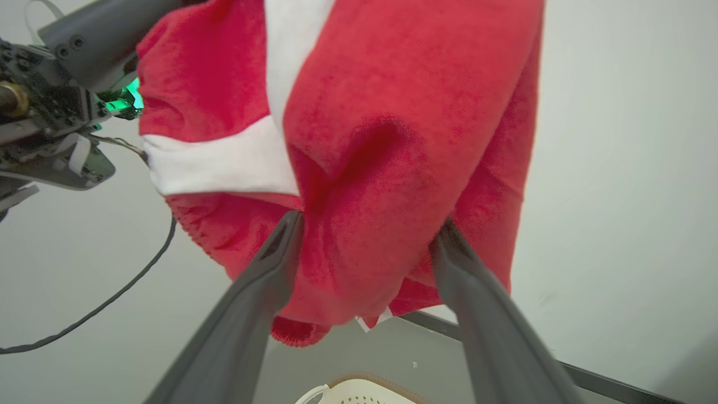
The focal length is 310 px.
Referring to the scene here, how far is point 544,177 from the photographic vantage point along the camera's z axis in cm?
48.4

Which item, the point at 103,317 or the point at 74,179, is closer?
the point at 74,179

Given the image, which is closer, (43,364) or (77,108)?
(77,108)

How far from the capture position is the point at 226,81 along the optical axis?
0.120 metres

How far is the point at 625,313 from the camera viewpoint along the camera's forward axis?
0.470 meters

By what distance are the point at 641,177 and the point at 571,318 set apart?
25.9cm

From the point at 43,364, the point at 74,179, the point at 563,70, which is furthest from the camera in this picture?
the point at 43,364

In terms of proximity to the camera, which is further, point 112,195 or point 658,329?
point 112,195

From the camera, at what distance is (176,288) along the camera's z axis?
600mm

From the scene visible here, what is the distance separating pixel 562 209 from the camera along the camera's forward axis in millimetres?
483

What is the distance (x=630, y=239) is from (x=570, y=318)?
173 mm

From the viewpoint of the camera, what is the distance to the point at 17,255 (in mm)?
467

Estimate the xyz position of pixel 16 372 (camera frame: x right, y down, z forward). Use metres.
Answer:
(-0.593, 0.296, 0.469)

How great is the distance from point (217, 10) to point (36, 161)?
0.108 metres

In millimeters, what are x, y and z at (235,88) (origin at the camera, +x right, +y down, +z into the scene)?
(-49, -45, 121)

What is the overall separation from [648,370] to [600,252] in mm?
205

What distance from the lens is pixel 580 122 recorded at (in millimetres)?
432

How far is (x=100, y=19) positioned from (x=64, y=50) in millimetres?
20

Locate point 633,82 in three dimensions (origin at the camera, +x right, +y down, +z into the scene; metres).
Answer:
(0.341, -0.148, 0.383)

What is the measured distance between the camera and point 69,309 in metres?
0.496

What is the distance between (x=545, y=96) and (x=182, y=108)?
48.7 centimetres

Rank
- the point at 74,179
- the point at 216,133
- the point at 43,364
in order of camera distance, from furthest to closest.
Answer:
1. the point at 43,364
2. the point at 74,179
3. the point at 216,133

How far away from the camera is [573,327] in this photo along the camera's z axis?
52.7cm
